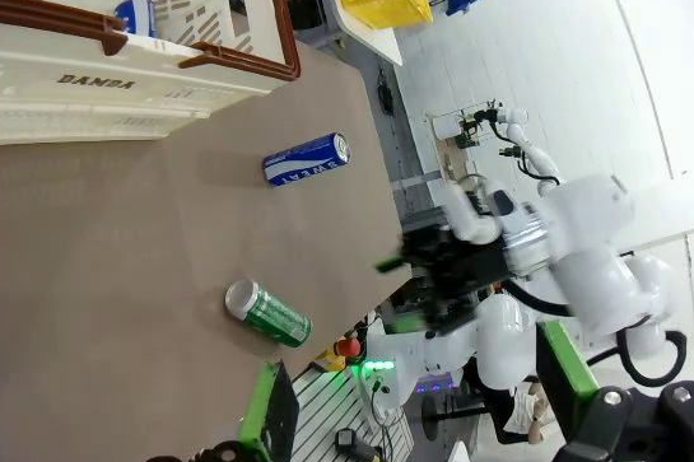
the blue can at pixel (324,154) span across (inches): 1.9
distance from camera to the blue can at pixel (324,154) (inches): 27.2
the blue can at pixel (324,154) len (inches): 5.5
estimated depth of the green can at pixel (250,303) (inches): 21.5
